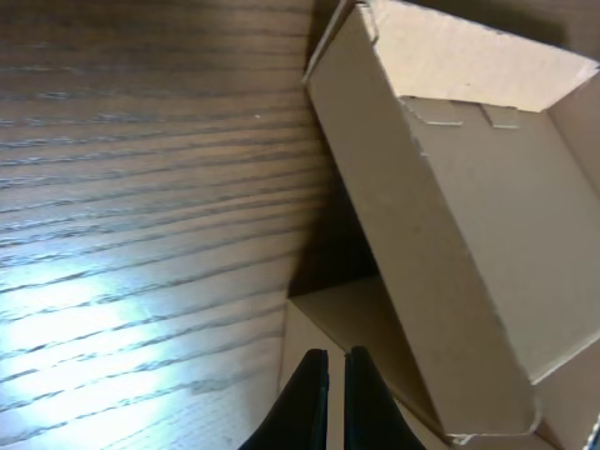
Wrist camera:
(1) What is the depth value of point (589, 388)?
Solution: about 10.1 inches
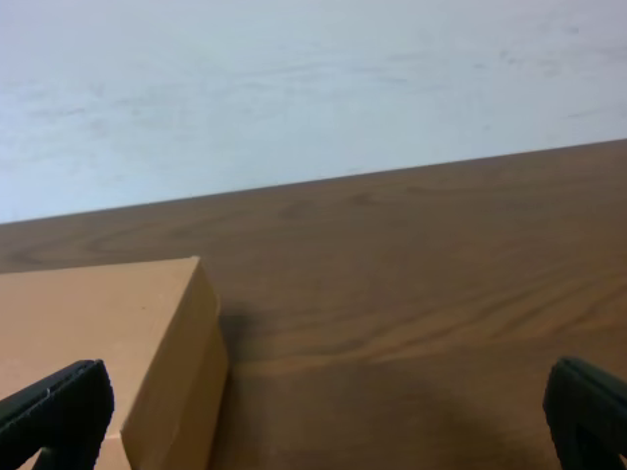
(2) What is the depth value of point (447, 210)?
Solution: about 20.0 inches
